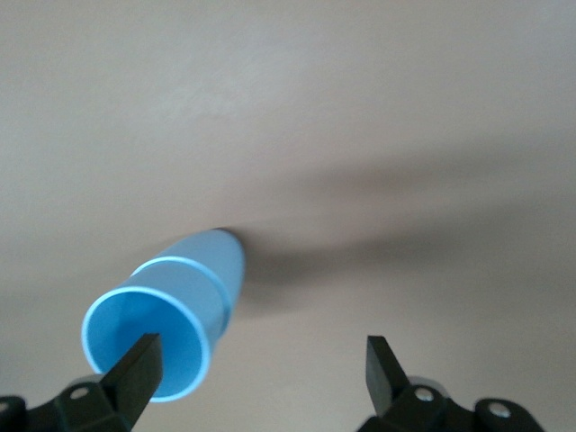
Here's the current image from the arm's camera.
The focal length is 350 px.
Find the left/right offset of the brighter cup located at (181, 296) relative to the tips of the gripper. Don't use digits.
Left five centimetres.

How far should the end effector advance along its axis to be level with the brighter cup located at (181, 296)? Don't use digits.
Four centimetres.

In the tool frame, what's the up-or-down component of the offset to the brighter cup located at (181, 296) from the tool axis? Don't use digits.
Up one centimetre.

